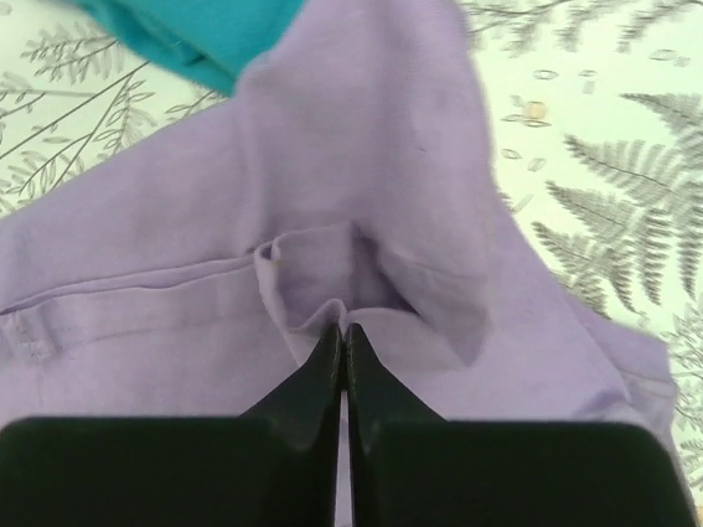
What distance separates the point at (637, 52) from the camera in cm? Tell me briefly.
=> The point at (637, 52) sits about 19.8 cm away.
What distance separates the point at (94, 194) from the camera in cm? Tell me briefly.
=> The point at (94, 194) sits about 16.7 cm away.
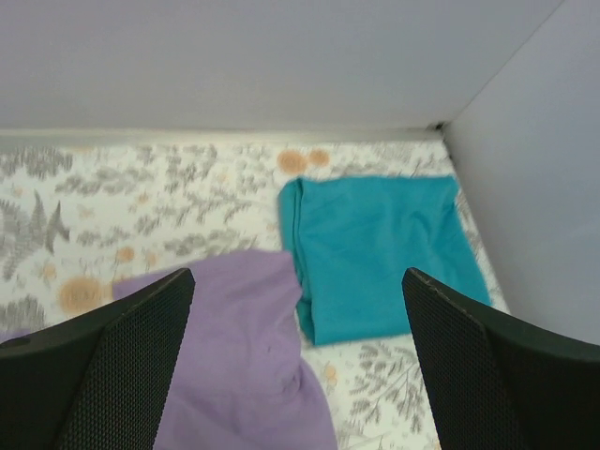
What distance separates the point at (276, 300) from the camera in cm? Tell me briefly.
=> The point at (276, 300) sits about 41.4 cm away.
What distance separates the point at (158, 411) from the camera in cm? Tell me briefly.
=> The point at (158, 411) sits about 11.4 cm away.
